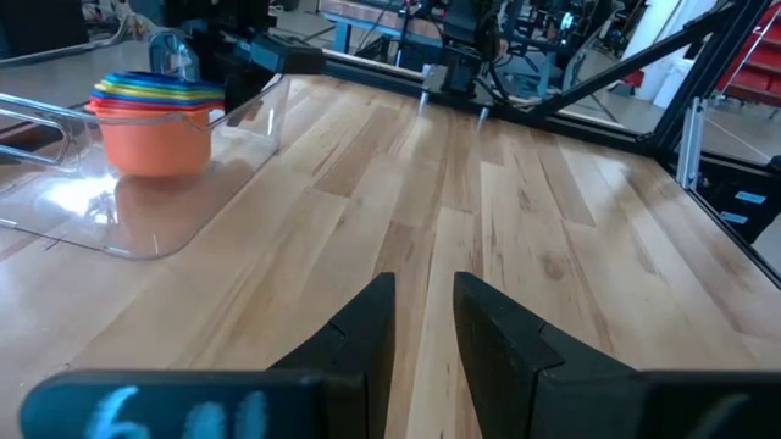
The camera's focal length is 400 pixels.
To reach the basket at pixel x=73, y=207, the hand has to go left.
In the pointing direction, the distance still to close between the jaws and the basket at pixel x=73, y=207 is 187 mm.
